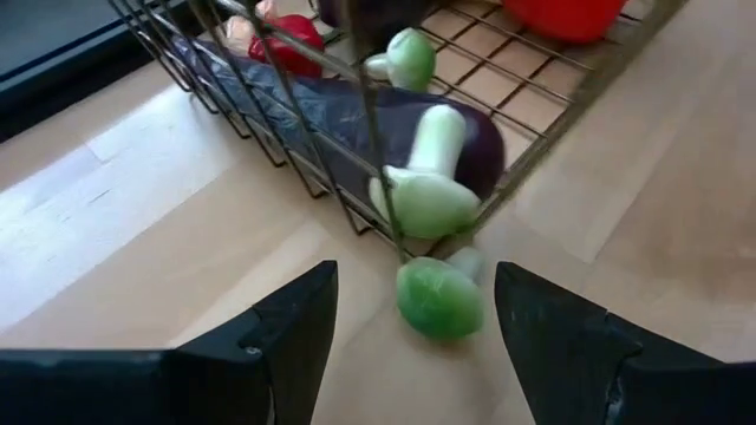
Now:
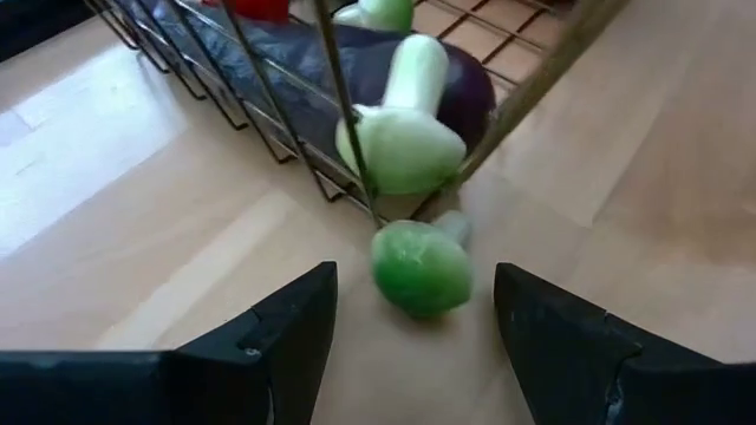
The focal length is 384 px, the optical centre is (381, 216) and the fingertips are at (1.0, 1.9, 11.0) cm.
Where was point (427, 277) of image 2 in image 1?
[444, 306]
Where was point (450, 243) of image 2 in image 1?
[464, 279]
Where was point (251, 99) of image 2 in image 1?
[296, 149]
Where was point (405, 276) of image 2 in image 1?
[425, 305]
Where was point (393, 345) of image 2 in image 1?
[411, 363]
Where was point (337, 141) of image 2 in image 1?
[370, 192]
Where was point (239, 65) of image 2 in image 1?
[283, 117]
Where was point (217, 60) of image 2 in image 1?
[266, 112]
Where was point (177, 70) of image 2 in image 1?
[227, 114]
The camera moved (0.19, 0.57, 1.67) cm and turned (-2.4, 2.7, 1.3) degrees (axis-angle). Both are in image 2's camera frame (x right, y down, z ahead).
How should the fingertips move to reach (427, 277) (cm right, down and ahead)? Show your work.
Same point in image 1: (444, 306)
Lens distortion: small, but there's too little parallax to triangulate reliably
Estimated depth ≈ 9.2 cm
Right of the camera = (x - centre x) · depth / focal length = (427 - 381) · 9.2 / 384 = 1.1 cm
Down from the camera = (y - centre y) · depth / focal length = (277 - 216) · 9.2 / 384 = 1.5 cm
Offset = (right, down, depth) - fingertips = (1.1, 1.5, 9.2) - (1.0, 1.9, 11.0) = (0.1, -0.4, -1.8) cm
If I closed now, would that point be between the fingertips? maybe
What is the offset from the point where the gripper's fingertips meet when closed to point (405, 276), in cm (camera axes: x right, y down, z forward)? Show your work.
Same point in image 1: (425, 305)
Lens distortion: small
With the camera's turn undone = (425, 305) rotated by (2.4, -2.7, -1.3) degrees = (408, 287)
Disparity in y = 287 - 276 = 11 px
Pixels from centre = 287 - 216 = 71 px
Depth = (focal length · move down - pixels from centre · move ahead) / disparity = (384 · 0.57 - 71 · 1.67) / 11 = (218.88 - 118.57) / 11 = 100.31 / 11 = 9.1 cm
Right of the camera = (x - centre x) · depth / focal length = (405 - 381) · 9.1 / 384 = 0.6 cm
Down from the camera = (y - centre y) · depth / focal length = (276 - 216) · 9.1 / 384 = 1.4 cm
Offset = (right, down, depth) - fingertips = (0.6, 1.4, 9.1) - (1.0, 1.9, 11.0) = (-0.4, -0.5, -1.9) cm
If I closed now, would that point be between the fingertips? maybe
